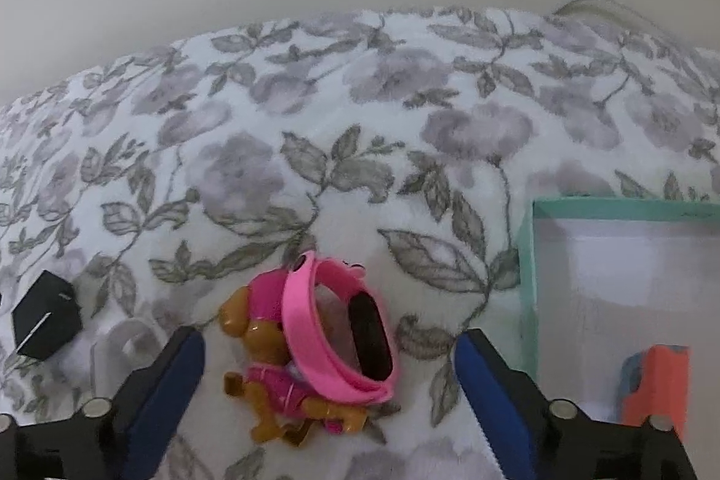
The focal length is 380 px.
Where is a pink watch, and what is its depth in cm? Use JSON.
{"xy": [324, 370], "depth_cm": 12.9}
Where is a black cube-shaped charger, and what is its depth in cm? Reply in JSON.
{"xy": [47, 322], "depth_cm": 18.4}
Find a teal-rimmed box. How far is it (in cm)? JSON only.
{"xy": [597, 208], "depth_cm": 14.7}
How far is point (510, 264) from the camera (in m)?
0.170
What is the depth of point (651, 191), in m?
0.165
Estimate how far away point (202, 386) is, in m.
0.173
